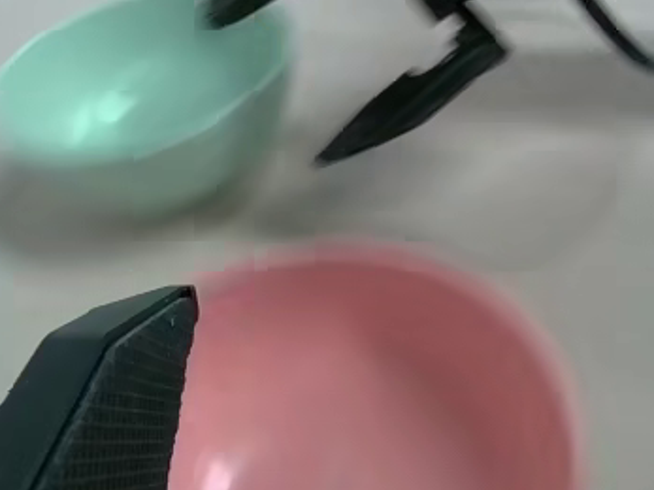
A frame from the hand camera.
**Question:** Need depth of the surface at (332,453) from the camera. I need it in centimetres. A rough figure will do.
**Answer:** 24 centimetres from the camera.

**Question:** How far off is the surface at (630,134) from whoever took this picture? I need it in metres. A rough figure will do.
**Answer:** That's 0.33 metres.

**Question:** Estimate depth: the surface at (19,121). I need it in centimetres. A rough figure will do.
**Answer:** 36 centimetres, roughly.

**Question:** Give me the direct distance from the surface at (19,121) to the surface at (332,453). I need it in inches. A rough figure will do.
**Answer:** About 9 inches.

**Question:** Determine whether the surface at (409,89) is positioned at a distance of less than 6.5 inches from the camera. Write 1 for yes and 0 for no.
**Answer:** 0

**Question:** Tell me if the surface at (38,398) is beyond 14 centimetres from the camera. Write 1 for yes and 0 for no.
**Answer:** 0

